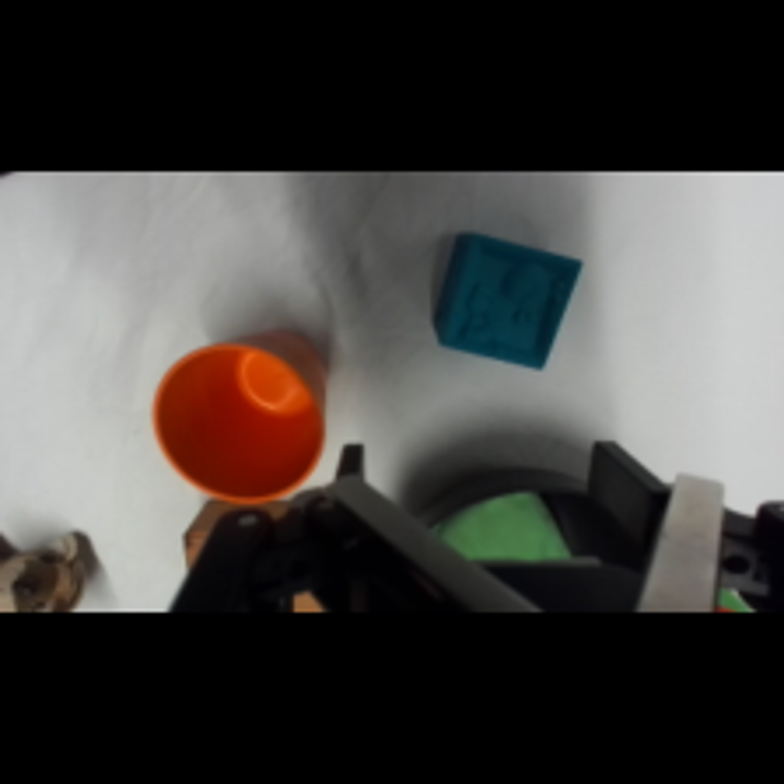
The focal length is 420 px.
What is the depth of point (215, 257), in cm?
24.5
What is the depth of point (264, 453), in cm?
23.9
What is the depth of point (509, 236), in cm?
24.0
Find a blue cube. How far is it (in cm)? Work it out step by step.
Pixel: (498, 299)
Edges: (492, 354), (519, 245)
Apparent size = √((519 - 492)² + (354 - 245)²) = 112 px
Physical size ≈ 5.2 cm
Distance = focal length · physical size / apparent size = 420 · 5.2 / 112 = 19.5 cm
